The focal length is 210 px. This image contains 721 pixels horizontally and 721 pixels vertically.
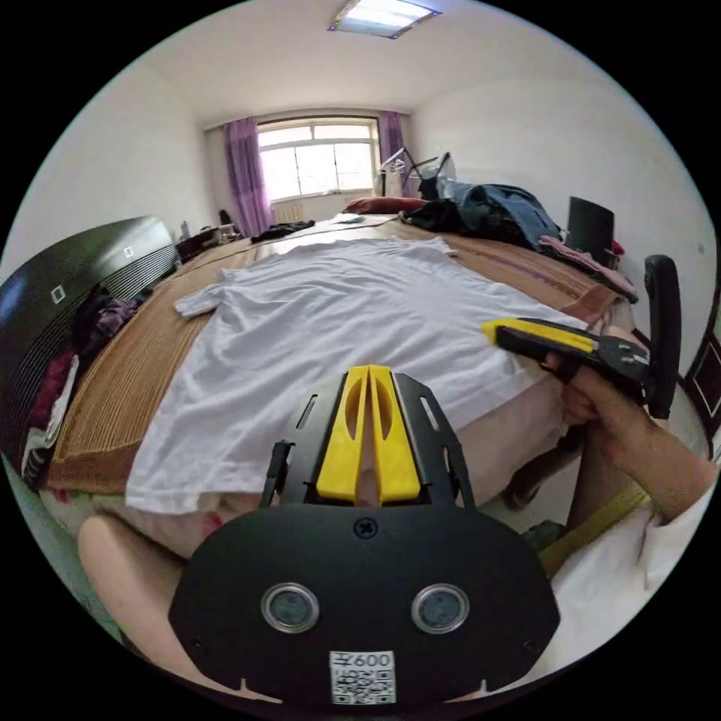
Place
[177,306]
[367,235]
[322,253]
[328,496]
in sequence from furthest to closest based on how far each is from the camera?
[367,235], [322,253], [177,306], [328,496]

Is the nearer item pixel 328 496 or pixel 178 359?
pixel 328 496

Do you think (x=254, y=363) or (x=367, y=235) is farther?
(x=367, y=235)

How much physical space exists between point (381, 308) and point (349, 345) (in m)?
0.114

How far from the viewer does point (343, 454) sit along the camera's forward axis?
7.5 centimetres

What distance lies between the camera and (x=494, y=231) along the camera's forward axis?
77.1cm

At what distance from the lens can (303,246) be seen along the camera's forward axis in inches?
29.20

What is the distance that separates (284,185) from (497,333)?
17.433 feet

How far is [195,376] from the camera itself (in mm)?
256

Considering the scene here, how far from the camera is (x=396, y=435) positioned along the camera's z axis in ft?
0.267

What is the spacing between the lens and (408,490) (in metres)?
0.062

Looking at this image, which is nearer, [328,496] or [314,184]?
[328,496]

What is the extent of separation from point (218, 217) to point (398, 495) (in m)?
5.358

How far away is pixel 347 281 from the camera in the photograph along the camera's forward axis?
460 mm

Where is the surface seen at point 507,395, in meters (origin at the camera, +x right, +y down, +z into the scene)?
(0.159, 0.031, 0.205)

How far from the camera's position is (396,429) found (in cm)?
8.4

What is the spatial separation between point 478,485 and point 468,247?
78.3cm

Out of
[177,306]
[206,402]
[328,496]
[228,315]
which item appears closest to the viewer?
[328,496]

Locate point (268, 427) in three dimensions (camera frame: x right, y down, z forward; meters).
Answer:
(-0.094, 0.059, 0.192)

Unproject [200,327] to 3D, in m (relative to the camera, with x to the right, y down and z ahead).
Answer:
(-0.363, -0.090, 0.386)

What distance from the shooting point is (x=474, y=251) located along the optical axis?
640mm

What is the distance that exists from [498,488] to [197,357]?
0.517 meters

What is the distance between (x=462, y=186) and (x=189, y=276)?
1.428m
